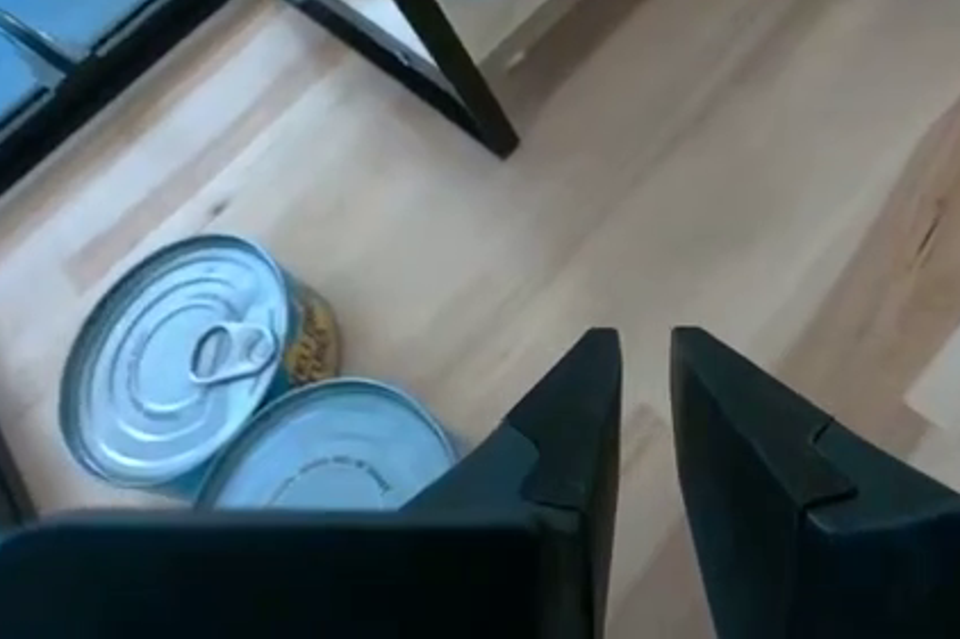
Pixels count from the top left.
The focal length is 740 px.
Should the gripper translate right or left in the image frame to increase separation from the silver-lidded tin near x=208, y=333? Right.
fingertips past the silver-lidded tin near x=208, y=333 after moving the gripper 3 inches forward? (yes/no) No.
